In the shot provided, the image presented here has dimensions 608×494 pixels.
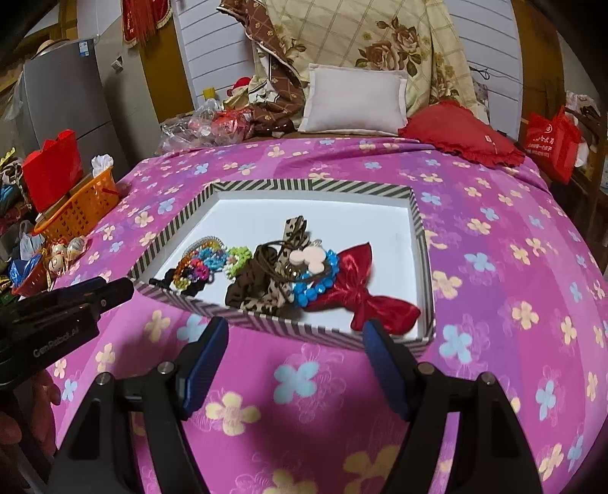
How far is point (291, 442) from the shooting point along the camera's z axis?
131mm

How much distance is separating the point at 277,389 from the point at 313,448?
0.056 metres

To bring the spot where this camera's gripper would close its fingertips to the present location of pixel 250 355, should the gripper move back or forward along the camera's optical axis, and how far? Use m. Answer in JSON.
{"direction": "forward", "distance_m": 0.059}

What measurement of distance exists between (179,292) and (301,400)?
0.176 m

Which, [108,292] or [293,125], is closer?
[108,292]

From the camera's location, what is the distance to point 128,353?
0.197 meters

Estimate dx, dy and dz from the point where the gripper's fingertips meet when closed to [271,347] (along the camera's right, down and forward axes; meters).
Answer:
(-0.020, 0.040, 0.063)

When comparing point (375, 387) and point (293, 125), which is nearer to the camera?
point (375, 387)

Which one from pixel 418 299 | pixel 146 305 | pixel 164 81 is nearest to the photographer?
pixel 418 299

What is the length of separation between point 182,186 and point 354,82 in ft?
2.475

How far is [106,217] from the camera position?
1.633 ft

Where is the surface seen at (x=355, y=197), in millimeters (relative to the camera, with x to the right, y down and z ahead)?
(90, -90, 319)

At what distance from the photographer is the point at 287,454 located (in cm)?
12.4

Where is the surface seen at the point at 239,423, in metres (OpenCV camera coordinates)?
(-0.042, 0.127, 0.145)

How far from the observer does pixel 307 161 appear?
1.446ft

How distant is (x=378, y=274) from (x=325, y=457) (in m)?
0.179

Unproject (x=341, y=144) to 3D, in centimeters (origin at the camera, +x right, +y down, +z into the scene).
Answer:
(11.8, -28.1, 50.8)

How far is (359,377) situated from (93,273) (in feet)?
1.516

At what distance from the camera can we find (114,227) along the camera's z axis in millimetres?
403

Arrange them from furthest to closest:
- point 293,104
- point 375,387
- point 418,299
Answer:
point 293,104 > point 418,299 > point 375,387

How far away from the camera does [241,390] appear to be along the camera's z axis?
0.166 metres

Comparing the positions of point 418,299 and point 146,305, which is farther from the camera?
point 146,305

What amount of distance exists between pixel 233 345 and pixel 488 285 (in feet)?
0.914

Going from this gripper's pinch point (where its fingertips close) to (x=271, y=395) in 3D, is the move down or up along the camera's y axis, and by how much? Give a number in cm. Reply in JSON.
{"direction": "down", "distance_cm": 7.0}

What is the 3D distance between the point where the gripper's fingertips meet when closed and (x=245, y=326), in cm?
8.8

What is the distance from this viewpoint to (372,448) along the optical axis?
117mm

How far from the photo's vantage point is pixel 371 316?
177 millimetres
